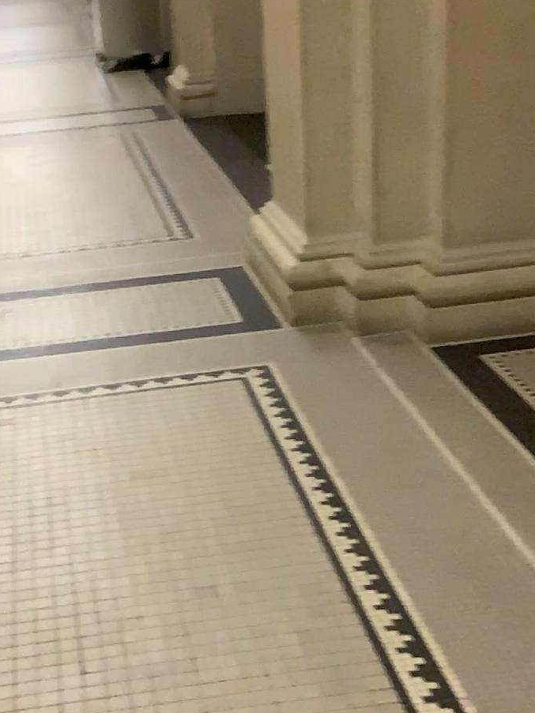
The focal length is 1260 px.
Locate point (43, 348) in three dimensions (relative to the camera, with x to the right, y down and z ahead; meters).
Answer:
(-0.74, -0.03, 4.16)

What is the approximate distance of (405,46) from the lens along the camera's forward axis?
12.9 ft

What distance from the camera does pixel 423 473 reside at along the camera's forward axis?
3125 millimetres

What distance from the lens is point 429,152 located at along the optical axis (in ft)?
13.0

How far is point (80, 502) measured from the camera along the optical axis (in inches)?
121

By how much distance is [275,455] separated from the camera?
3273 millimetres

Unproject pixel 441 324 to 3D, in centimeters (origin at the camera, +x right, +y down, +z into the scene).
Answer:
(54, -10, 404)

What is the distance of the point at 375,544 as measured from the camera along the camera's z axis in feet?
9.17

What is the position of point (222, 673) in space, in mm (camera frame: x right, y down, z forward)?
(-85, 599, 2354)

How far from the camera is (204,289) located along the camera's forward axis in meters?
4.66

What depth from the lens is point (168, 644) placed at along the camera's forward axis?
8.06ft

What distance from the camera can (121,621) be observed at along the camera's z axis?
8.35ft
